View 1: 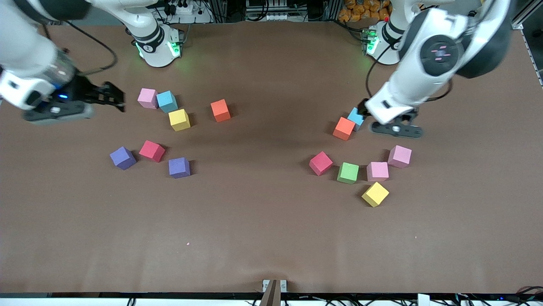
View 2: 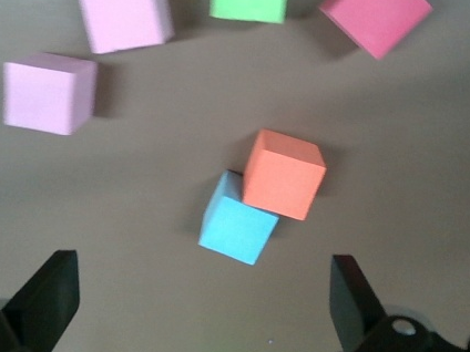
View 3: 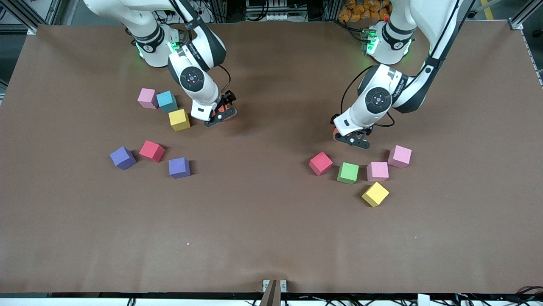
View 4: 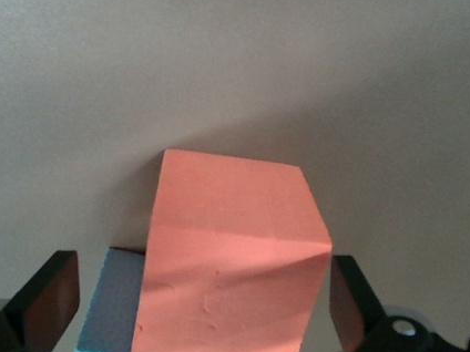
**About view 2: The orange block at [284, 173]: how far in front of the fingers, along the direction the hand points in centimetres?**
24 cm in the pointing direction.

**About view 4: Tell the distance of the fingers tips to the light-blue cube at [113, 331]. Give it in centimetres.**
I'd put it at 4 cm.

